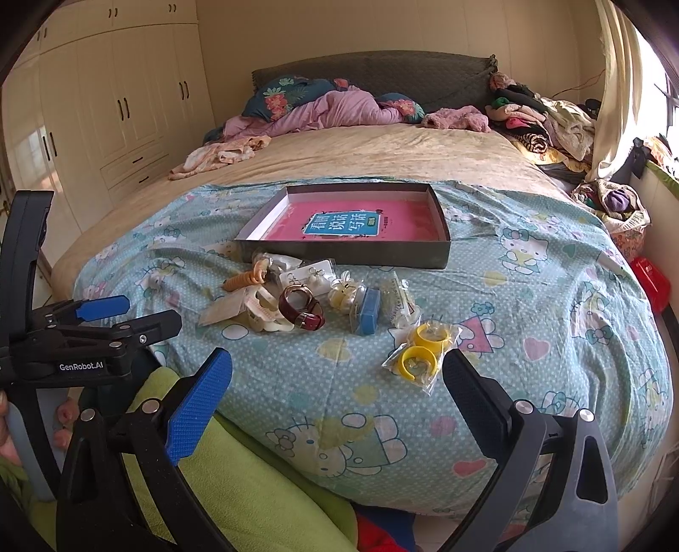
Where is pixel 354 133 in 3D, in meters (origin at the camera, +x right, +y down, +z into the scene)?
(0.089, -0.747, 1.191)

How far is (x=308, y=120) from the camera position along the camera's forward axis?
1416 millimetres

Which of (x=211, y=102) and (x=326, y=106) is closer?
(x=326, y=106)

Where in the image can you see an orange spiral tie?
[246, 278]

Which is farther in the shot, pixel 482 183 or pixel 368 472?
pixel 482 183

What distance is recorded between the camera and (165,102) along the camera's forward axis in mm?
1672

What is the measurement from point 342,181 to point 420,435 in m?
0.557

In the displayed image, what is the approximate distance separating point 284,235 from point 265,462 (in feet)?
1.105

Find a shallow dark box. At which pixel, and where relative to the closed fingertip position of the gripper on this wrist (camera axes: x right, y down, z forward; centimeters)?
(348, 253), offset (1.3, -6.9, 20.2)

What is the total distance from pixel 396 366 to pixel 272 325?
0.139 metres

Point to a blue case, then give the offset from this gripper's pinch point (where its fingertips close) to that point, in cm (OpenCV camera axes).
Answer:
[368, 312], offset (2.9, -0.3, 12.6)

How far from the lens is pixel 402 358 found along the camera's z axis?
0.225m

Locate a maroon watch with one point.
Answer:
(301, 312)

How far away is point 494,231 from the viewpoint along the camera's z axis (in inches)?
13.98

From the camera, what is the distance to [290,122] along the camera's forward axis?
140.5cm

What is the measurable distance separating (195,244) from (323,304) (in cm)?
31.4

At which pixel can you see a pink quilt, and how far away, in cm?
[331, 113], 137.3 cm

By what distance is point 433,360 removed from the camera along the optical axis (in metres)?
0.222

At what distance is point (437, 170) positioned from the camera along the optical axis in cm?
64.7

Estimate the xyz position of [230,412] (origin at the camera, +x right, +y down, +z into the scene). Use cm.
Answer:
(-11.7, 14.6, 24.1)

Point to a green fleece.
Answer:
(238, 480)

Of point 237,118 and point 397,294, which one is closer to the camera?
point 397,294

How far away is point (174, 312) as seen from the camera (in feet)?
0.491
